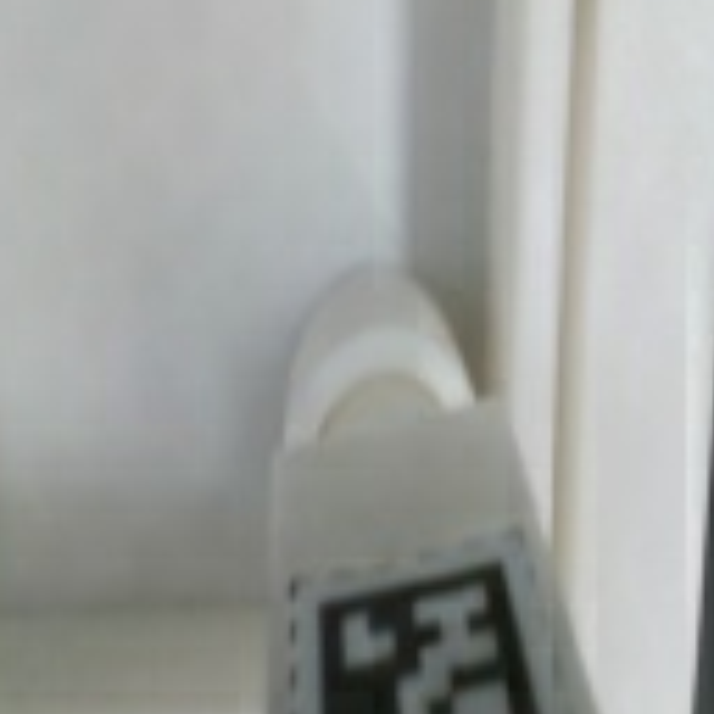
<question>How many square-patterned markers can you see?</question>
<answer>I can see one, partly cut off by the bottom of the image.</answer>
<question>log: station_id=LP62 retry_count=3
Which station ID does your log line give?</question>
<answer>The log line gives the station ID as LP62.</answer>
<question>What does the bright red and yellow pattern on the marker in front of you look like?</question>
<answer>The marker's pattern isn't red and yellow; it's black and pale grey.</answer>
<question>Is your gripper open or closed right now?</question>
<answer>I can't tell from this view, because I can't make out a pair of fingers clearly enough to see whether they're apart.</answer>
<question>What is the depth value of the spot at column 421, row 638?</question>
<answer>Approximately 8.9 cm.</answer>
